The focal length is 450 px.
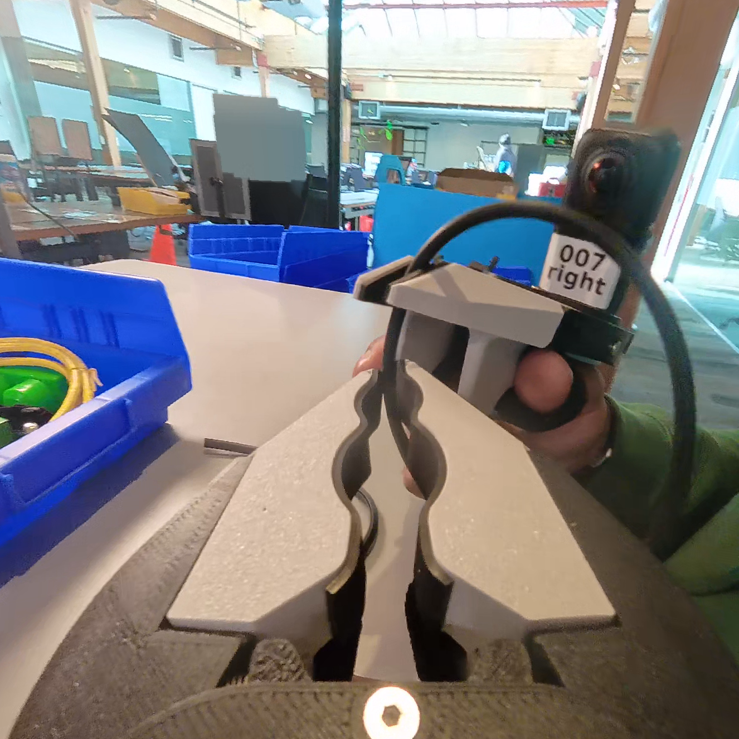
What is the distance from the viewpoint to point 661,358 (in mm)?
3063

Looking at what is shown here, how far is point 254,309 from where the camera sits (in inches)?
24.38

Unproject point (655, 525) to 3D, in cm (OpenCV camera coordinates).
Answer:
(14.0, 7.8, 20.4)

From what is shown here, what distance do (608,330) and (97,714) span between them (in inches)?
6.89

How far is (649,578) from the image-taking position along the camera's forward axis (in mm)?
64

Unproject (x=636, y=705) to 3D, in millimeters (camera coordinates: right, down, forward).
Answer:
(33, 41, 49)

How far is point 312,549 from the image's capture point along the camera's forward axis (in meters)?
0.072

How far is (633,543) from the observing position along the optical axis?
70 mm

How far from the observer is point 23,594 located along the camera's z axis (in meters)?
0.199

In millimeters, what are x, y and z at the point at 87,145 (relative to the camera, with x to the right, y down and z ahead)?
(-2706, -2099, 4781)

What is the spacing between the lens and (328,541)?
7.3 cm

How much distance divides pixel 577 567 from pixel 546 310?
0.097 metres

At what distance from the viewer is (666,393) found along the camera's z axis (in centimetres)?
253.8

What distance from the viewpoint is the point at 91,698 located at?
0.175ft
